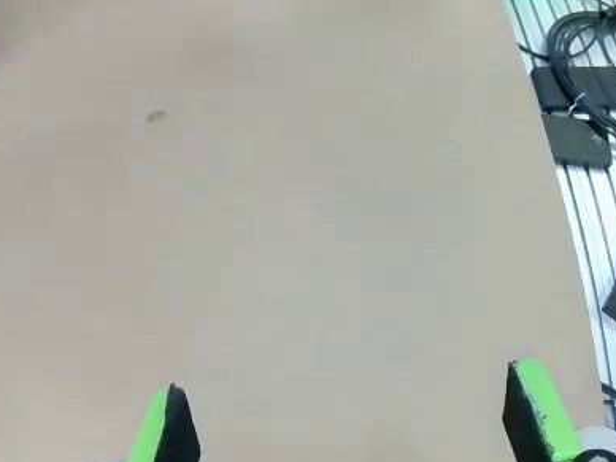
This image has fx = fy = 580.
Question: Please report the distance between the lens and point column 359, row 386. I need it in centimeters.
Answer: approx. 42.9 centimeters

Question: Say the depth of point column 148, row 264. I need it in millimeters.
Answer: approx. 457 millimeters

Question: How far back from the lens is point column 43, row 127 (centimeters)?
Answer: approx. 49.9 centimeters

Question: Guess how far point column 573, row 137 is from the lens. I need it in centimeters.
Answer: approx. 65.3 centimeters

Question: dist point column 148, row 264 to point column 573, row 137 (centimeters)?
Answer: approx. 51.9 centimeters

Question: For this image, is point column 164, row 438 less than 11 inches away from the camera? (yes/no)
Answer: yes

